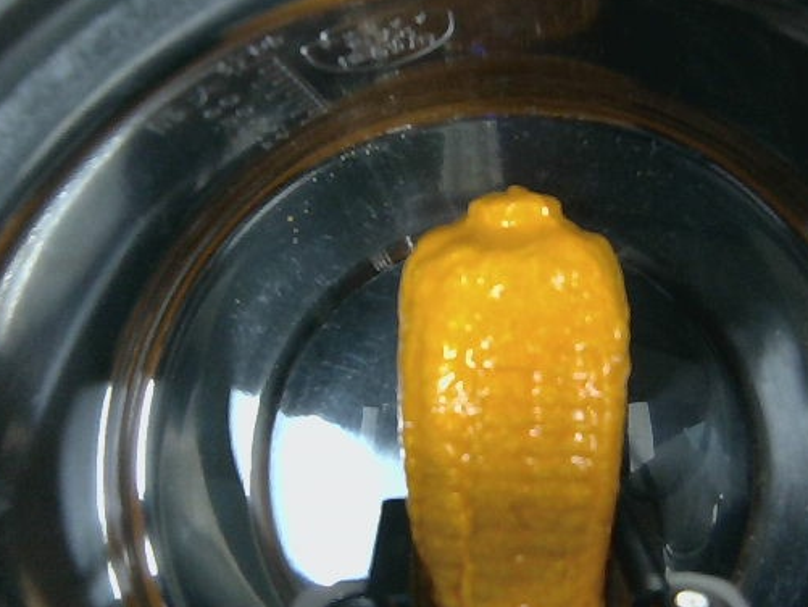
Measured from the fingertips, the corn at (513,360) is 5.3cm away.
